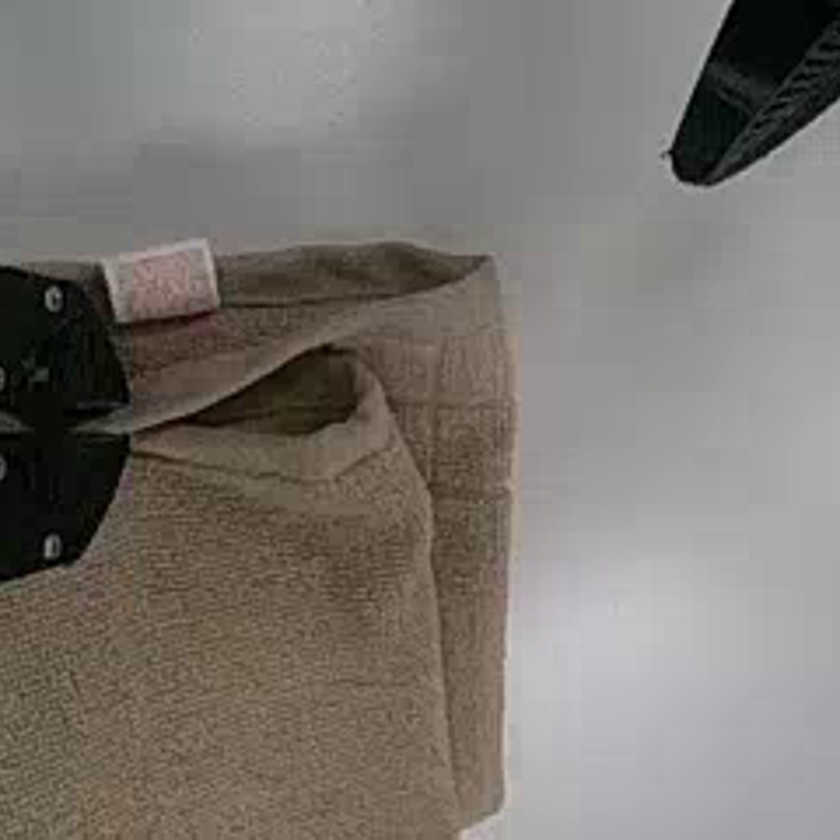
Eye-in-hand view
The width of the small pale tag near 162,278 is 19 millimeters.
The longest visible dimension of the small pale tag near 162,278 is 30 millimeters.
Between the creased towel near 232,680 and the small pale tag near 162,278, the distance is 126 millimeters.
